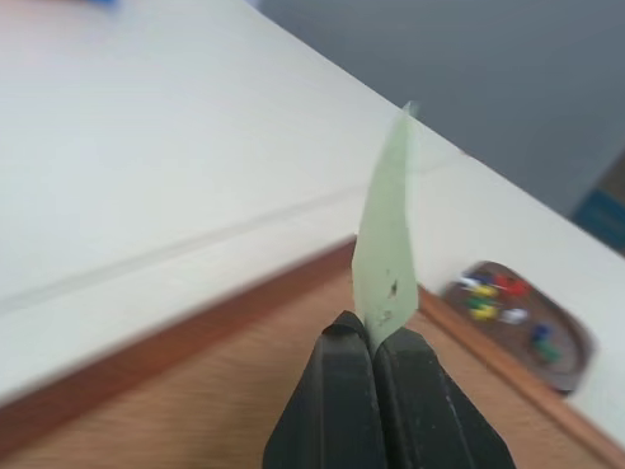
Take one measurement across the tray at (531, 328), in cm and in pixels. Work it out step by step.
True span: about 8.6 cm
Endpoints: (462, 274), (585, 370)
Span in pixels = sqrt((585 - 462)^2 + (370 - 274)^2) = 156 px
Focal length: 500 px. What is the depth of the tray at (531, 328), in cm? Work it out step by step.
Distance from the camera = focal length * true span / span in pixels = 500 * 8.6 / 156 = 27.6 cm
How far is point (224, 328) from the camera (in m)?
0.20
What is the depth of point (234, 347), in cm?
20.0
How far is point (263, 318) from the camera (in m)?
0.21
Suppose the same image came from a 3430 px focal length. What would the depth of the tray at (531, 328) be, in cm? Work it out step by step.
Distance from the camera = focal length * true span / span in pixels = 3430 * 8.6 / 156 = 189.1 cm
